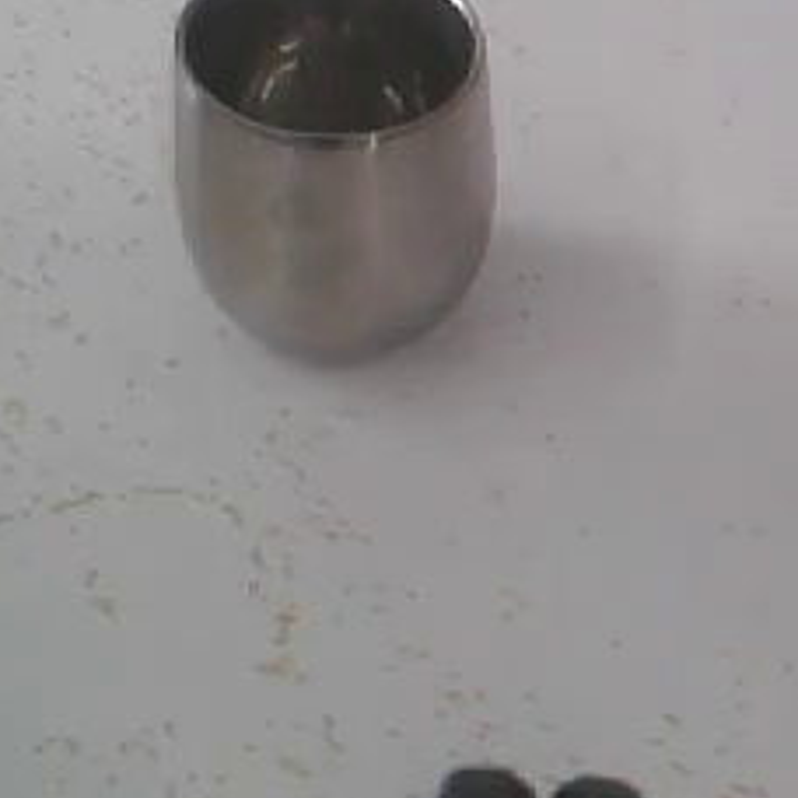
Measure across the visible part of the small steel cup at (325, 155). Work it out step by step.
Actual span: about 6.9 cm
Edge pixels: (176, 155), (491, 155)
Span in pixels = 491 - 176 = 315 px
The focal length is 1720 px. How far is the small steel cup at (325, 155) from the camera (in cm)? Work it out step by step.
Distance = focal length * actual span / span in pixels = 1720 * 6.9 / 315 = 37.7 cm
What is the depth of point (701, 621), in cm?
37.3
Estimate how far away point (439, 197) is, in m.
0.38
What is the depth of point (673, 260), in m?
0.44
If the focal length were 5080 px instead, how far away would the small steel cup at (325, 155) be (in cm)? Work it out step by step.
Distance = focal length * actual span / span in pixels = 5080 * 6.9 / 315 = 111.3 cm
